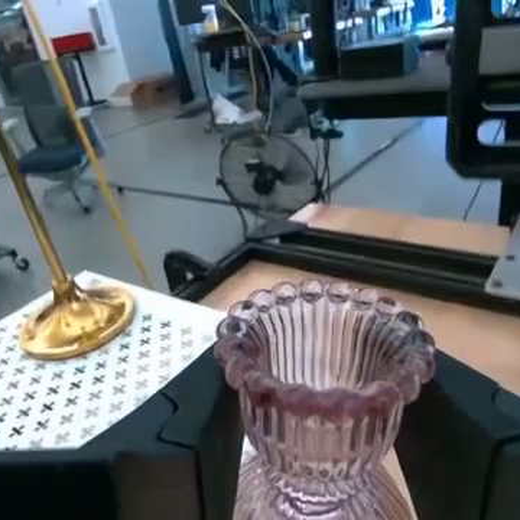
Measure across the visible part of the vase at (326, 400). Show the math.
True span ≈ 3.0 cm
Opposite edges: (239, 400), (413, 400)
Span in the image = 413 − 239 = 174 px
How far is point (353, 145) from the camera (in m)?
3.69
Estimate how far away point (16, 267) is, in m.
2.70
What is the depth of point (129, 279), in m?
2.35
